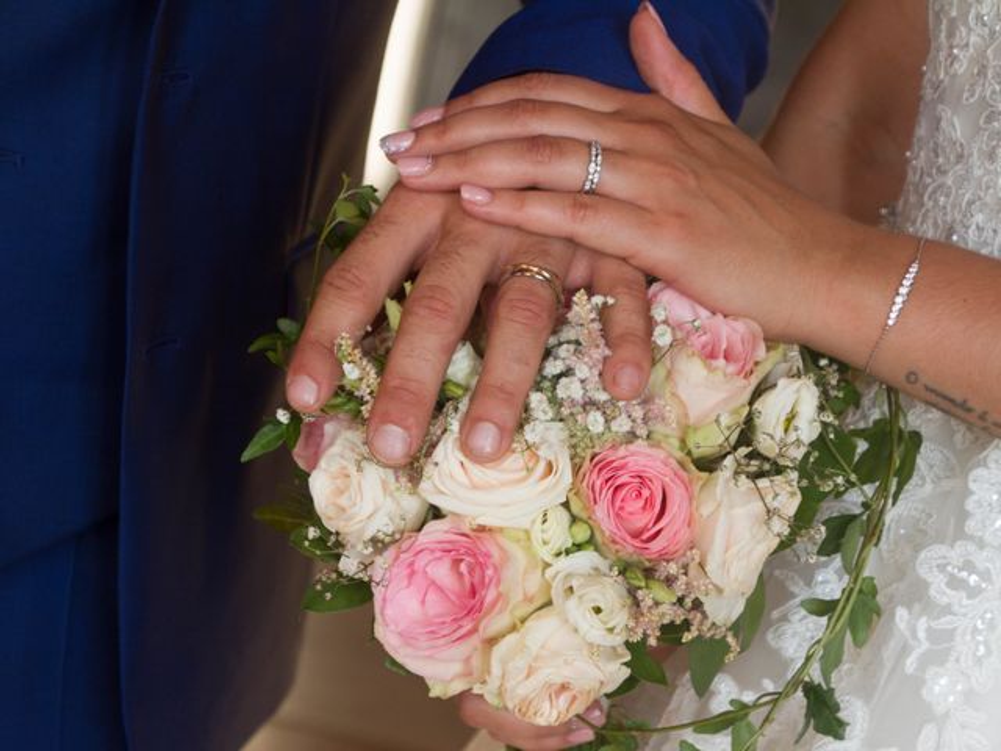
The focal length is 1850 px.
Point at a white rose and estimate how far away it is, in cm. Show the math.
Location: (739, 534)
Opposite edges: (717, 621), (751, 481)
Apparent size = √((751 - 717)² + (621 - 481)²) = 144 px
Actual size ≈ 5.4 cm
Distance = focal length · actual size / apparent size = 1850 · 5.4 / 144 = 69.4 cm
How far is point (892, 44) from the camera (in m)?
0.972
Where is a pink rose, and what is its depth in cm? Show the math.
Location: (454, 600)
Opposite edges: (394, 657), (523, 534)
Apparent size = √((523 - 394)² + (657 - 534)²) = 178 px
Actual size ≈ 6.6 cm
Distance = focal length · actual size / apparent size = 1850 · 6.6 / 178 = 68.6 cm
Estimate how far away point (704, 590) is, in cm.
68.9
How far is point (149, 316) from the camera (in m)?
0.826
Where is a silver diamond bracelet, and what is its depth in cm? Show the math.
Location: (898, 301)
Opposite edges: (867, 373), (926, 238)
Apparent size = √((926 - 867)² + (373 - 238)²) = 147 px
Actual size ≈ 5.9 cm
Distance = focal length · actual size / apparent size = 1850 · 5.9 / 147 = 74.3 cm
